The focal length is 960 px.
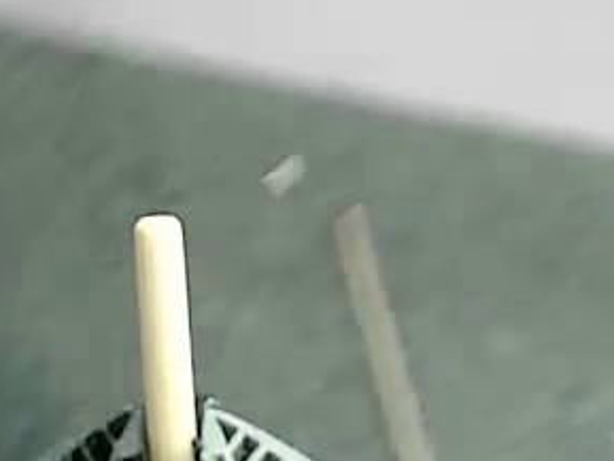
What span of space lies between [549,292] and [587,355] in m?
0.031

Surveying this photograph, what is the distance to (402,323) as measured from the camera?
40.4 cm

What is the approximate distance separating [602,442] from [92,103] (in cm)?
25.5

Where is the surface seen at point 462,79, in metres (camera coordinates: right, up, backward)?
(0.068, 0.067, -0.447)

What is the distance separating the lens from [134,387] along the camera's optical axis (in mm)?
355

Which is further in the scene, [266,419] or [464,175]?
[464,175]

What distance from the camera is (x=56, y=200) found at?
0.380m

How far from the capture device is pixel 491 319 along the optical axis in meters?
0.419

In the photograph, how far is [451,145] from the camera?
17.93 inches

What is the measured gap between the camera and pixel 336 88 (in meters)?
0.446

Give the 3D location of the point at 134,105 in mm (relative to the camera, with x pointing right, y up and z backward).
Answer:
(-74, 54, -413)

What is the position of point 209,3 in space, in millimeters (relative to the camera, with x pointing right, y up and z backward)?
(-42, 97, -413)

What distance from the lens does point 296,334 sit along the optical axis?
0.387 metres

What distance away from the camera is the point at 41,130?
39.3cm

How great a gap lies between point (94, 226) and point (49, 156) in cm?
3.6

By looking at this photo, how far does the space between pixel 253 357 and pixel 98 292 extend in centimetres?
6.6

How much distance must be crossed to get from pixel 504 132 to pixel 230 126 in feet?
0.435

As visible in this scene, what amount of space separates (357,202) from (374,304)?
0.158ft

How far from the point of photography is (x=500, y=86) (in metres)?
0.451
